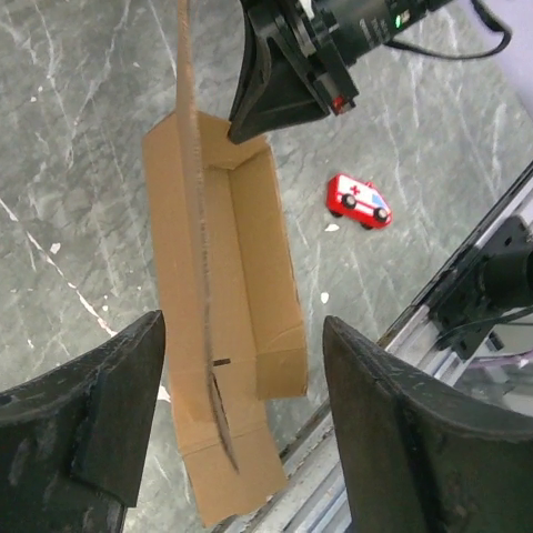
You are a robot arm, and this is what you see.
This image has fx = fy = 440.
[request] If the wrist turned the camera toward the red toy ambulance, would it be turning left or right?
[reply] right
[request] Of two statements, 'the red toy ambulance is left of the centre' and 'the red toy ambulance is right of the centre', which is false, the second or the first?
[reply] the first
